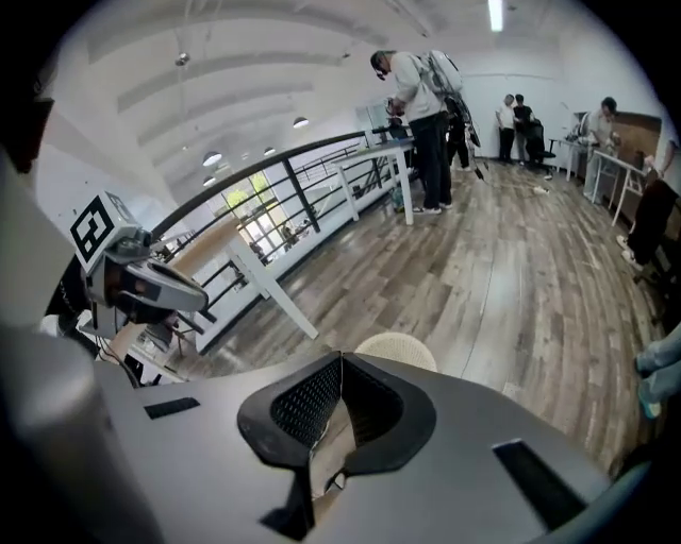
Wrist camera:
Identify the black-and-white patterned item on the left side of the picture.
It is a square fiducial marker mounted on a gripper-like device.
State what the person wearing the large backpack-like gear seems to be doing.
Standing and working at a table
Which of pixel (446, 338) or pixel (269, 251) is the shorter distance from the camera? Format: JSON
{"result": "pixel (446, 338)"}
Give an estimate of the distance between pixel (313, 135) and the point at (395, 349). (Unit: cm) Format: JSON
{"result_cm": 561}
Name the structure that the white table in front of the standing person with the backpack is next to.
A dark metal railing
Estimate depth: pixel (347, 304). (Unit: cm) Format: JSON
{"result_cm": 102}
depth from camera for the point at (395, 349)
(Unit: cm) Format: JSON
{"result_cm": 52}
